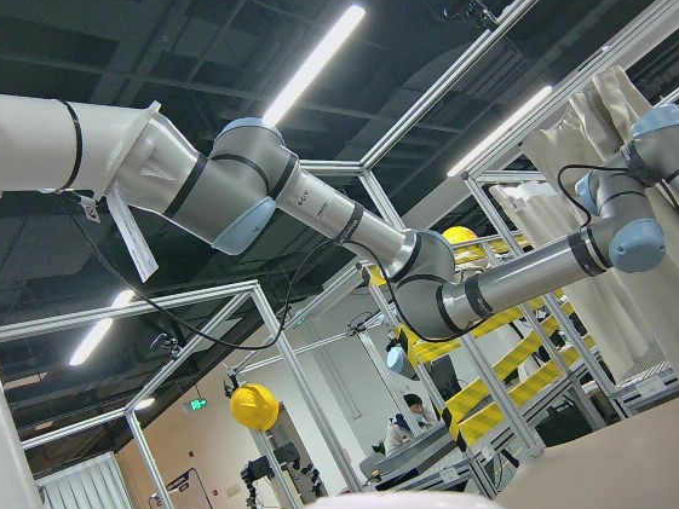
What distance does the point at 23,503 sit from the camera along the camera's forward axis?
486mm

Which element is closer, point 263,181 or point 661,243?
point 661,243

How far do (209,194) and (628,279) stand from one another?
142.2cm

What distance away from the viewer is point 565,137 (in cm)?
183.0

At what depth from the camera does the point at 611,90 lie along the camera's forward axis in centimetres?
165.9

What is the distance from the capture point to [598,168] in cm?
89.3

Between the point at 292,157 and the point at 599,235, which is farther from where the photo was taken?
the point at 292,157

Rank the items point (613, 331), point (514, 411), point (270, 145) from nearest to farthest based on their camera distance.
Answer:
point (270, 145), point (514, 411), point (613, 331)

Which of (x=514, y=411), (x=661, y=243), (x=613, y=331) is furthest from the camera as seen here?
(x=613, y=331)

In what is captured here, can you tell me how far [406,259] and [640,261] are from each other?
39.0 centimetres

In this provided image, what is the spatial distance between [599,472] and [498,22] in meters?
0.990

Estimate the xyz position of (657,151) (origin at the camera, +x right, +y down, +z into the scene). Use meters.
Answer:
(0.476, -0.154, 0.826)

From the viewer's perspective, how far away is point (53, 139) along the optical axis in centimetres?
71.9

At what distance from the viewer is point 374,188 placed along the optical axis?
1.599m

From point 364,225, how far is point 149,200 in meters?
0.384

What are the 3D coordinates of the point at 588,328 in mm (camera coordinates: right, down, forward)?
(956, 283, 2120)

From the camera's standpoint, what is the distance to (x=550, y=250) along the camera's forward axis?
87.6 cm

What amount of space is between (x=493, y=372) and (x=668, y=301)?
654mm

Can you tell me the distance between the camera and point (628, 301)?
2270 millimetres

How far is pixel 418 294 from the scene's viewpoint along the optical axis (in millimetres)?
1007

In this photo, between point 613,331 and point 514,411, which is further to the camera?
point 613,331

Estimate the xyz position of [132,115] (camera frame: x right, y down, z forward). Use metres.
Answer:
(-0.297, -0.200, 0.815)

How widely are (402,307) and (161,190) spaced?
0.465 metres
